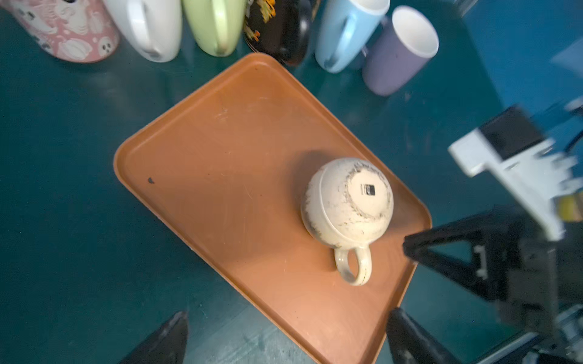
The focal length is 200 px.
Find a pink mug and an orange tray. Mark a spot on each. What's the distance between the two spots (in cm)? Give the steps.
Pink mug: at (71, 28), depth ≈ 20.9 cm
Orange tray: at (219, 166), depth ≈ 26.2 cm
Difference across the image ≈ 18.1 cm
Depth difference = 26.2 - 20.9 = 5.3 cm
Straight-line distance = √(difference across the image² + depth difference²) = √(18.1² + 5.3²) = 18.9 cm
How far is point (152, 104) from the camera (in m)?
0.261
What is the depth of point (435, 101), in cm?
42.5
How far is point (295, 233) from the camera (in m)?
0.269
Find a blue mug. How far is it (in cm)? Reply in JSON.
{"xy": [351, 19], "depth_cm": 26.0}
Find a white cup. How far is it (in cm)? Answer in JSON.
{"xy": [148, 20], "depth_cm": 21.2}
